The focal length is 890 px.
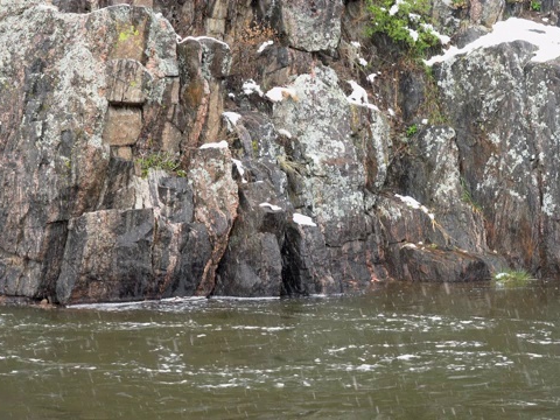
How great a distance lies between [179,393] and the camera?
8639 millimetres

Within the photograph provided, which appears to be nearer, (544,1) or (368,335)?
(368,335)

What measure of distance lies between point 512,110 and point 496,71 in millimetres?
1218

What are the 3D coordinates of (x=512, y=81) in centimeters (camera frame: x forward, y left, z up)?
(2328, -611, 338)

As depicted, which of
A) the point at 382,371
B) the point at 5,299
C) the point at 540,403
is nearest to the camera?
the point at 540,403

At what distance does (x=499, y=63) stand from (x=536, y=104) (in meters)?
1.58

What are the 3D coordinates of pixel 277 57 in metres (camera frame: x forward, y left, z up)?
(22.15, 0.07, 3.78)

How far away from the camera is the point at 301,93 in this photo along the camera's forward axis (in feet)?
71.2

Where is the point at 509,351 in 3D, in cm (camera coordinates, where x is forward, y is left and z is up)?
(1107, -286, -177)

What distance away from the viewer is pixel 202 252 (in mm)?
16937

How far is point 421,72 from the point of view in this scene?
972 inches

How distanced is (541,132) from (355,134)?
489 cm

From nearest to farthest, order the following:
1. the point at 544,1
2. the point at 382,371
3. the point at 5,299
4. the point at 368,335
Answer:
the point at 382,371 → the point at 368,335 → the point at 5,299 → the point at 544,1

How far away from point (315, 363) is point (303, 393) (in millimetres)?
1623

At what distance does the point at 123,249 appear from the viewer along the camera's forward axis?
51.9ft

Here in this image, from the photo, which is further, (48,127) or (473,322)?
(48,127)

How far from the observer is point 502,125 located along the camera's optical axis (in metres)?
23.2

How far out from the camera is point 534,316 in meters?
14.3

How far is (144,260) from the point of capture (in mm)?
16049

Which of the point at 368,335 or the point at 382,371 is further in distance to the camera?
the point at 368,335

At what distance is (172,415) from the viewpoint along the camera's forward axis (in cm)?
779

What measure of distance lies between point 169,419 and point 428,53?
19.2 m

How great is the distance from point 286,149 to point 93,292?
267 inches
